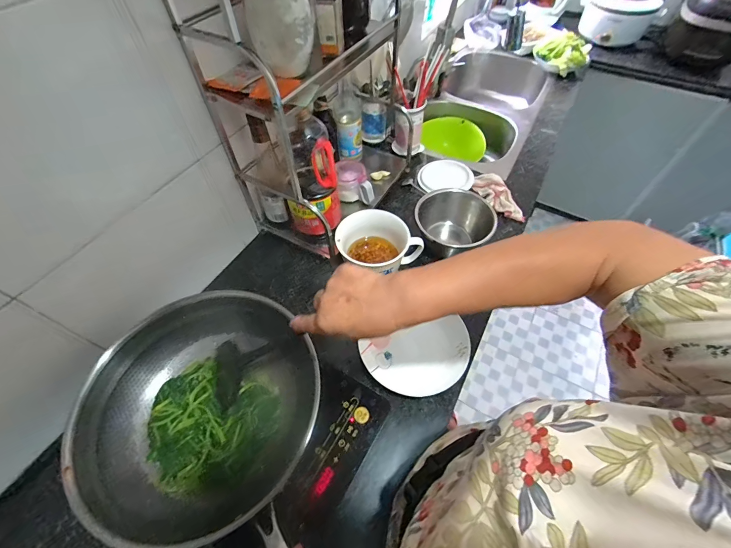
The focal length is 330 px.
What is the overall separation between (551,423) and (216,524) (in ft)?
1.363

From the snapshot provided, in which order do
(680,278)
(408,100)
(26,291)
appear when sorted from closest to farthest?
(680,278) → (26,291) → (408,100)

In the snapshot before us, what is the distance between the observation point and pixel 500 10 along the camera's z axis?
4.672 ft

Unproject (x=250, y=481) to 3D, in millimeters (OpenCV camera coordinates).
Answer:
(-157, 284, 453)

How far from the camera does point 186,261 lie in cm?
63.9

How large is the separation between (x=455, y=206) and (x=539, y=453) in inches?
22.93

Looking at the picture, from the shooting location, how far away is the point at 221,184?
642 mm

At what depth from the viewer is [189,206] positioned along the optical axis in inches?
23.92

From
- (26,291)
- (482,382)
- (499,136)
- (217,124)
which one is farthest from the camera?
(482,382)

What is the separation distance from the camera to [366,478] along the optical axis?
50.7cm

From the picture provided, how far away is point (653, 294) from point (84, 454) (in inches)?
25.60

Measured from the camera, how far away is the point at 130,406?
49.0 centimetres

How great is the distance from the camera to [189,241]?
632 millimetres

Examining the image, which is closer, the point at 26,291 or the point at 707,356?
the point at 707,356

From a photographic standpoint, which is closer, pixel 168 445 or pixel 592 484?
pixel 592 484

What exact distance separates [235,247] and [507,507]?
66.0cm

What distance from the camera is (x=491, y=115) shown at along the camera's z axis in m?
1.062

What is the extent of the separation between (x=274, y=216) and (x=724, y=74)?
150.3 centimetres

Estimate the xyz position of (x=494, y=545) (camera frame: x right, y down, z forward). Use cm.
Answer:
(9.3, 19.5, 23.8)

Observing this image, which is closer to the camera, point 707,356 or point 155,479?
point 707,356

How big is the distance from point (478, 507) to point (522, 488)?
0.041 metres

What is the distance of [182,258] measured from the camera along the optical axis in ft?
2.074

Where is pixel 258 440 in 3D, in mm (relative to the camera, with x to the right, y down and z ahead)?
(-156, 244, 484)
